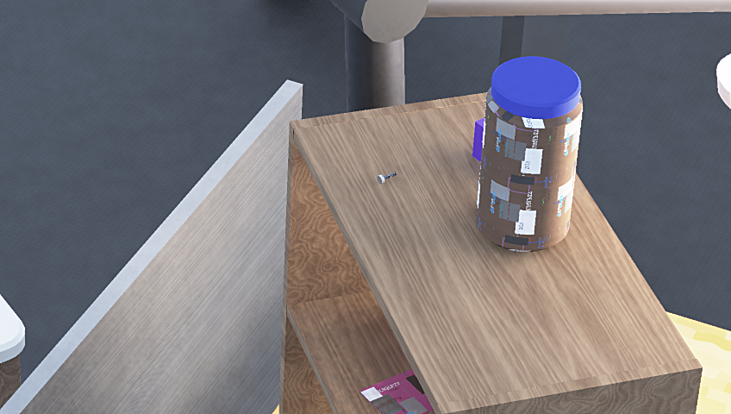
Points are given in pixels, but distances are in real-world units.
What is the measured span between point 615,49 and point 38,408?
7.873 feet

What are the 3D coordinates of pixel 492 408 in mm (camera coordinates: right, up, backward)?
(96, -152, -2103)

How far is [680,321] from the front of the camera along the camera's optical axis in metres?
3.145

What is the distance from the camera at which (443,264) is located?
7.349 feet

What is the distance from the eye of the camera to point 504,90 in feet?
7.163

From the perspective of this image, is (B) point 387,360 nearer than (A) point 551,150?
No

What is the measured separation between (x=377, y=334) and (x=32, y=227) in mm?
2085

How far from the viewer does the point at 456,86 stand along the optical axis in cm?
486.5

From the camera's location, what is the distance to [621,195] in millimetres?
4627

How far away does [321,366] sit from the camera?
243.1 centimetres

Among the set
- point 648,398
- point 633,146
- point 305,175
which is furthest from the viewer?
point 633,146

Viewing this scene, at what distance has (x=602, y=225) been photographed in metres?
2.292

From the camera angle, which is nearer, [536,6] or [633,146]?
[536,6]

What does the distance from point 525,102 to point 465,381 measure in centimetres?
22.6

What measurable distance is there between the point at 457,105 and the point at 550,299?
0.909ft

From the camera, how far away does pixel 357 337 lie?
2.465 metres

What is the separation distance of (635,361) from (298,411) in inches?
20.10

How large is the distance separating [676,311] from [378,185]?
212.0 cm

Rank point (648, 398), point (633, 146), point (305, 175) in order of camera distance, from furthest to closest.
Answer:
point (633, 146), point (305, 175), point (648, 398)

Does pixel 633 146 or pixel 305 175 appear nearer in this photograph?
pixel 305 175

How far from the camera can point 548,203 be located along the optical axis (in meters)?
2.226

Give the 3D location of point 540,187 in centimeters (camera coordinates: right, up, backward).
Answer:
(14.0, 1.5, -221.4)

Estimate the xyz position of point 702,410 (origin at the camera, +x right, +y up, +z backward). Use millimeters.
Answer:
(367, -221, -3021)
